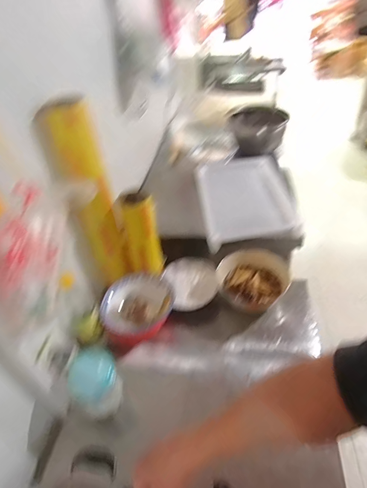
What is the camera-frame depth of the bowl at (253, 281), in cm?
94.1
